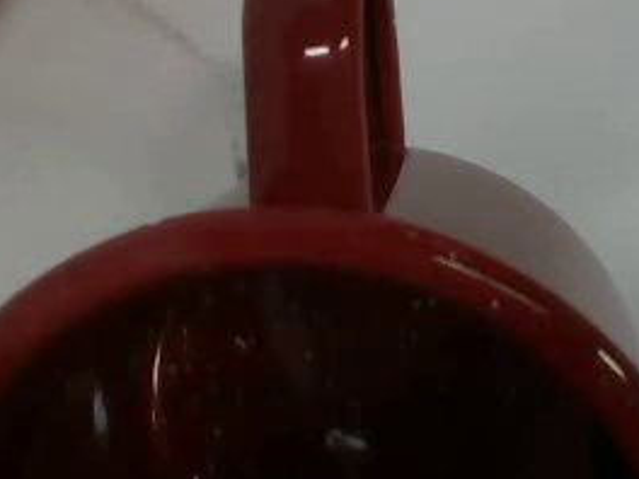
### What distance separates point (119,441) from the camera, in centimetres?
20.9 centimetres

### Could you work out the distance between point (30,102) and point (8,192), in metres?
0.018 metres

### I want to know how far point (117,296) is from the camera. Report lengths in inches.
6.0 inches

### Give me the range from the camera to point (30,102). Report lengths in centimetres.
30.1 centimetres

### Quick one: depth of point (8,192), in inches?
11.9 inches

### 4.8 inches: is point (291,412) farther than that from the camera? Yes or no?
yes

